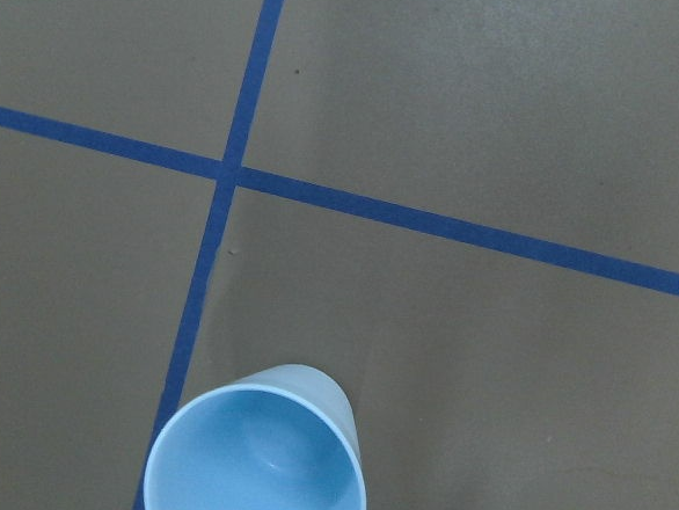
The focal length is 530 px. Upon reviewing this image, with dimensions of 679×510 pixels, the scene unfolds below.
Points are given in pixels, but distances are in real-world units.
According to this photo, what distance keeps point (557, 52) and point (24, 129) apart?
27.0 cm

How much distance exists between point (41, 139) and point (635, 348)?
1.023 feet

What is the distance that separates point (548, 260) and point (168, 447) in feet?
0.602

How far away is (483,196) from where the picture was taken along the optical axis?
10.03 inches

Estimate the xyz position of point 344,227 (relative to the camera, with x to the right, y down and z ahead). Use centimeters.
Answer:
(0.3, -1.3, 26.1)

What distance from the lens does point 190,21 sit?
26.8 cm

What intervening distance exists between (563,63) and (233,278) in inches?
7.43

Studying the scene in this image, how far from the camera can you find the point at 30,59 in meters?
0.276

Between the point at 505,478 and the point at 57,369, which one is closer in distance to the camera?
the point at 505,478

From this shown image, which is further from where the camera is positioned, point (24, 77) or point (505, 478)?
point (24, 77)

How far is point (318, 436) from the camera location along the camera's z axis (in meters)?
0.262

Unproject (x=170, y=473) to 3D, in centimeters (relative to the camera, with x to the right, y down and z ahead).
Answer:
(-6.3, 8.2, 20.1)

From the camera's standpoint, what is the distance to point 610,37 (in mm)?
248

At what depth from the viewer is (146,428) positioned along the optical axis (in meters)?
0.273

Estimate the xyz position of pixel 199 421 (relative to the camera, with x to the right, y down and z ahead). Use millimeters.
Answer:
(-56, 67, 215)

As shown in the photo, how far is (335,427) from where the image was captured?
0.178m

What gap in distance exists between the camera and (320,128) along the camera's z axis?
262 mm

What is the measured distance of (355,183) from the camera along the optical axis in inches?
10.26

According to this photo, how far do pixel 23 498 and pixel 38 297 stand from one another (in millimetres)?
107

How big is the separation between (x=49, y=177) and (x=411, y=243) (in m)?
0.190

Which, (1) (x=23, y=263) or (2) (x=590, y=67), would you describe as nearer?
(2) (x=590, y=67)
